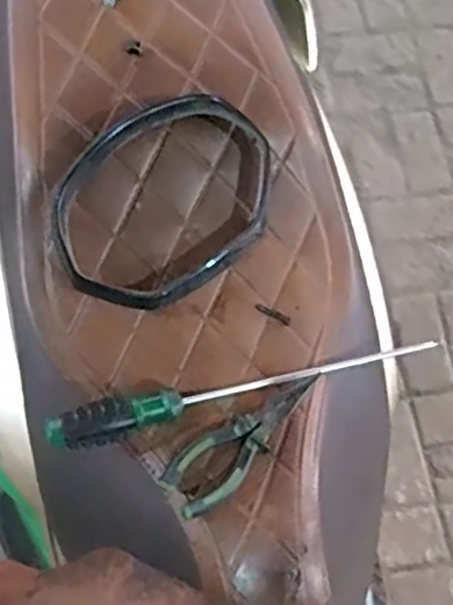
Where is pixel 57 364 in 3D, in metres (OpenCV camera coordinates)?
(-0.145, 0.053, 0.594)

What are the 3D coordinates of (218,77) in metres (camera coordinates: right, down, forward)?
(-0.008, -0.194, 0.631)

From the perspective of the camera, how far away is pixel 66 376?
0.593 metres

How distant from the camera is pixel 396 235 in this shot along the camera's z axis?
1.560 meters

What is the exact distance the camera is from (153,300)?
58.0 centimetres

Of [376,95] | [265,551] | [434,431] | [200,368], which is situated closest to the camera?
[265,551]

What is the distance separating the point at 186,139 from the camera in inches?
24.15

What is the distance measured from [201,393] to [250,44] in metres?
0.311

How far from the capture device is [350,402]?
714mm

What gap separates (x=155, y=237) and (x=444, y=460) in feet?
3.233

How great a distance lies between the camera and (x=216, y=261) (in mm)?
588

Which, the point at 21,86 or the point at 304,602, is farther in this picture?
the point at 21,86

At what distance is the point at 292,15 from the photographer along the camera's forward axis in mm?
736

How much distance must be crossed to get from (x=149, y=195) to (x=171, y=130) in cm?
5.8

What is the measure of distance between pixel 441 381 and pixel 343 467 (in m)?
0.835

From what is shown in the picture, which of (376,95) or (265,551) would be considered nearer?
(265,551)

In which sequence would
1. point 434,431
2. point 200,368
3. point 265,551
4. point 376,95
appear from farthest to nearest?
point 376,95
point 434,431
point 200,368
point 265,551

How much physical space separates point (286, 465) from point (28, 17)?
438 mm

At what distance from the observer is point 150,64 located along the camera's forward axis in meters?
0.623

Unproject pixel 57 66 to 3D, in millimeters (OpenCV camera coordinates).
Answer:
(-146, -202, 612)

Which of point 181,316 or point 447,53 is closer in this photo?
point 181,316

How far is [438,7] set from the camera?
1.802m

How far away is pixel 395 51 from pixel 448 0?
0.208 m
